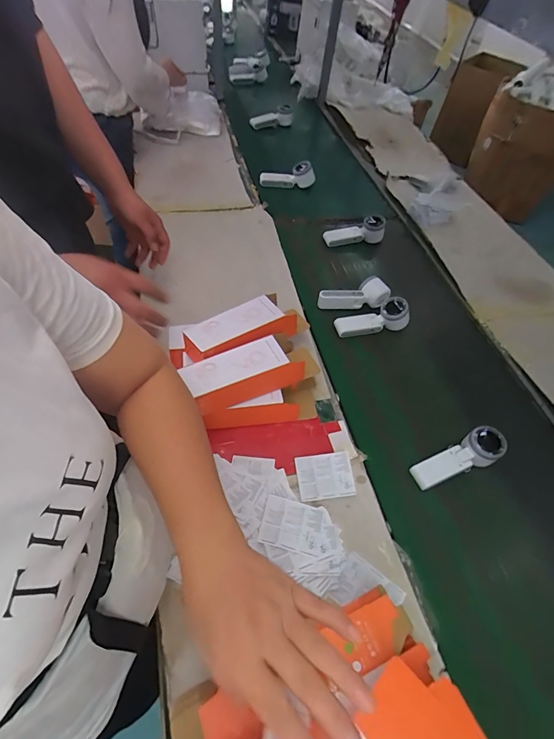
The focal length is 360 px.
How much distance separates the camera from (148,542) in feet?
1.25

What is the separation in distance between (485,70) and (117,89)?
88.75 inches

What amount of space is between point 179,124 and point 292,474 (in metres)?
1.23

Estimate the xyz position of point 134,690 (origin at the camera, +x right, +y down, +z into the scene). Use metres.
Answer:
(-0.292, 0.656, 0.744)

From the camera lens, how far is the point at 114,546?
0.35 metres

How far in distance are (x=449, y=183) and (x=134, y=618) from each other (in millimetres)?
1227

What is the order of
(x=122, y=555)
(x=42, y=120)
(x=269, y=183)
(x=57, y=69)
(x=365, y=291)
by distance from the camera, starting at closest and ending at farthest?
(x=122, y=555)
(x=42, y=120)
(x=57, y=69)
(x=365, y=291)
(x=269, y=183)

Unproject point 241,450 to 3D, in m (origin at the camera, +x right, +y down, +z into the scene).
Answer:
(-0.058, 0.135, 0.604)

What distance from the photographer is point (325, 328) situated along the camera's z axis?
2.624 ft

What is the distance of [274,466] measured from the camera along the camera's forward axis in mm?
597

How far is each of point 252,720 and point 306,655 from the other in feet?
0.59

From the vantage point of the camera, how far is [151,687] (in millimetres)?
748

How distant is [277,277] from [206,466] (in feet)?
2.06

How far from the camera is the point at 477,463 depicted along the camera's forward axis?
2.056 feet

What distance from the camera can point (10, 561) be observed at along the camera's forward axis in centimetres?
19.1

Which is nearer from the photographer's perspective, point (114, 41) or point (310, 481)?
point (310, 481)

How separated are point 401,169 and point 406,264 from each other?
416 mm

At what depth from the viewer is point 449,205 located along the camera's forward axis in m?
1.03

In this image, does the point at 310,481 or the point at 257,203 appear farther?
the point at 257,203

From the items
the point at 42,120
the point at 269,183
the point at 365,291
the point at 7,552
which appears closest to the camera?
the point at 7,552

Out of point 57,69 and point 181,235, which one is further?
point 181,235

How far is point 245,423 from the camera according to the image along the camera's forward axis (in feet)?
2.03

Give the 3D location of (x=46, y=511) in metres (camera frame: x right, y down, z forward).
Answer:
(-0.134, 0.083, 0.212)
